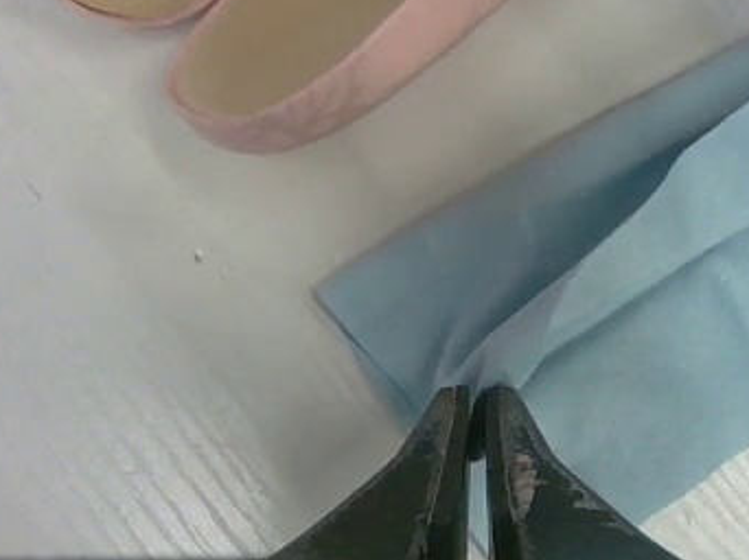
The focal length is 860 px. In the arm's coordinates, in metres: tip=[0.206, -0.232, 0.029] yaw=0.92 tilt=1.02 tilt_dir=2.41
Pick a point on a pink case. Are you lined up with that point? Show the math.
Pink case: pixel (360, 66)
Spot straight below the gripper: (464, 406)
Offset right in the image ≈ -0.020 m
Offset up in the image ≈ 0.046 m
Image right, in the arm's axes = (cos(yaw), sin(yaw)) = (cos(0.92), sin(0.92)) = (0.606, 0.796)
Image up, in the arm's axes = (-sin(yaw), cos(yaw)) = (-0.796, 0.606)
Move = offset right × image right + offset up × image up = -0.020 × (0.606, 0.796) + 0.046 × (-0.796, 0.606) = (-0.049, 0.012) m
New position = tip + move = (0.206, -0.232) + (-0.049, 0.012) = (0.157, -0.220) m
Length of the move = √((-0.049)² + 0.012²) = 0.050 m
Lined up (within 0.02 m)? 0.050 ≥ 0.02, so no
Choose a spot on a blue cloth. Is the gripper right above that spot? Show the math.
Blue cloth: pixel (686, 270)
Spot straight below the gripper: (464, 406)
Offset right in the image ≈ 0.046 m
Offset up in the image ≈ 0.027 m
Image right, in the arm's axes = (cos(yaw), sin(yaw)) = (cos(0.92), sin(0.92)) = (0.606, 0.796)
Image up, in the arm's axes = (-sin(yaw), cos(yaw)) = (-0.796, 0.606)
Move = offset right × image right + offset up × image up = 0.046 × (0.606, 0.796) + 0.027 × (-0.796, 0.606) = (0.006, 0.053) m
New position = tip + move = (0.206, -0.232) + (0.006, 0.053) = (0.212, -0.179) m
Length of the move = √(0.006² + 0.053²) = 0.053 m
Lined up (within 0.02 m)? 0.053 ≥ 0.02, so no
